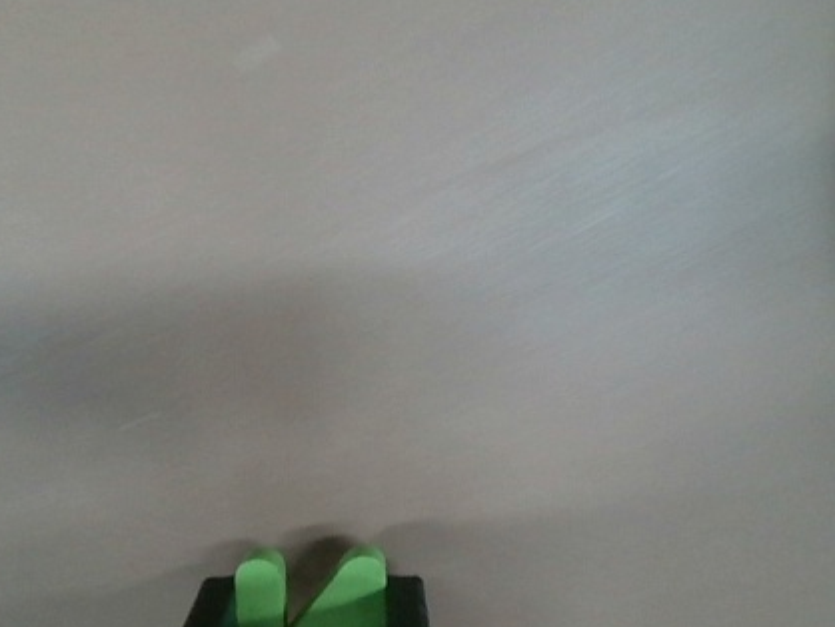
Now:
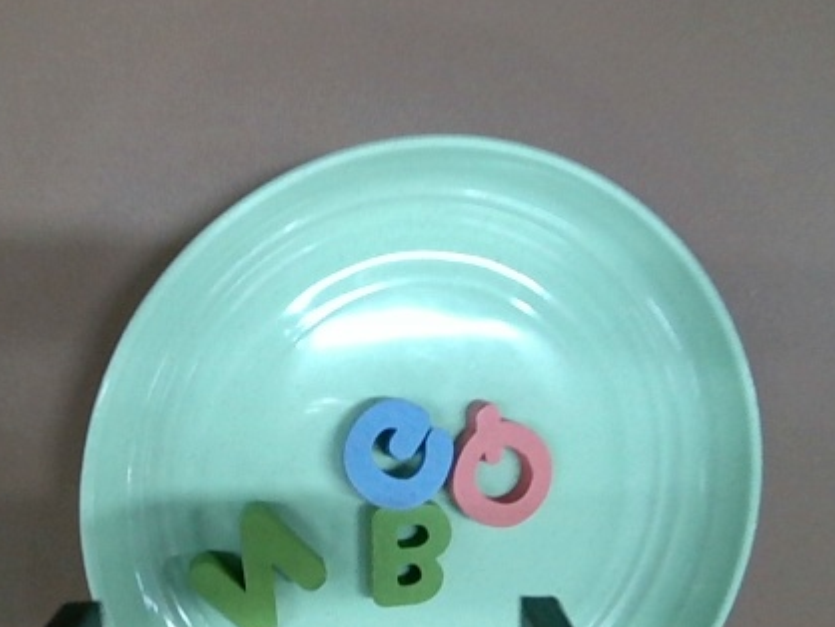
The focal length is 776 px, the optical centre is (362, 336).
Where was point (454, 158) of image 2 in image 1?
out of view
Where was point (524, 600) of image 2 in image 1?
on the gripper
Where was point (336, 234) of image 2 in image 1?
out of view
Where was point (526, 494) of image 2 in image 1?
out of view
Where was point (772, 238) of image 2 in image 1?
out of view
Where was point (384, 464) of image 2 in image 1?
out of view
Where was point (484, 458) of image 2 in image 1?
out of view
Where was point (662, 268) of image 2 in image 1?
out of view
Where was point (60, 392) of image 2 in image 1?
[833, 107]
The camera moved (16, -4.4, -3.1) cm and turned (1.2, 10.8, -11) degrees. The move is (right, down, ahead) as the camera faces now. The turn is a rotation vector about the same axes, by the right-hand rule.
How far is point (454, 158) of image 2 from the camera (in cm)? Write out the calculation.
Same point in image 1: out of view, so can't triangulate
Depth by eye ~ 21.1 cm
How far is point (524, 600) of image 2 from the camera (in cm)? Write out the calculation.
Same point in image 1: it moves with the camera, so can't triangulate
Depth by eye ~ 14.6 cm
